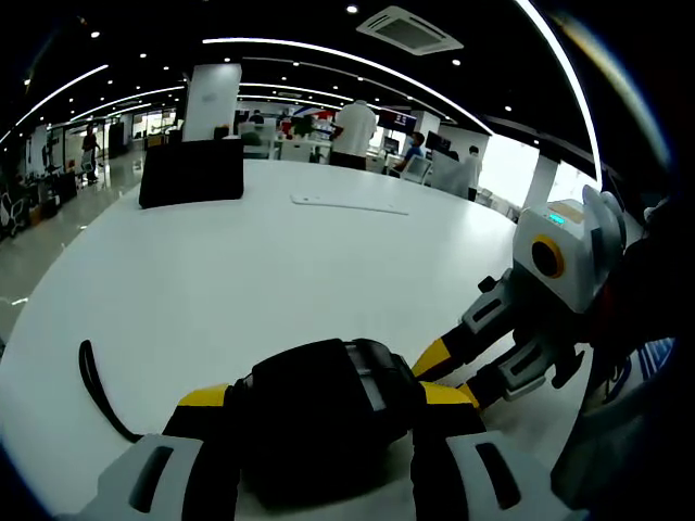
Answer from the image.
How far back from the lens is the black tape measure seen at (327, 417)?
The camera is 60 millimetres from the black tape measure seen at (327, 417).
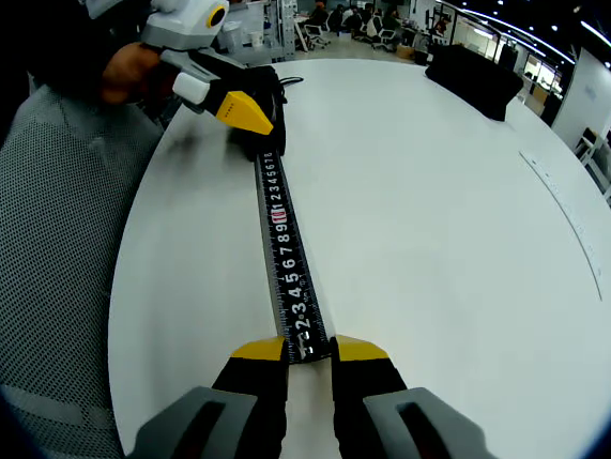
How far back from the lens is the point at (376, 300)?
The camera is 138 millimetres from the point at (376, 300).
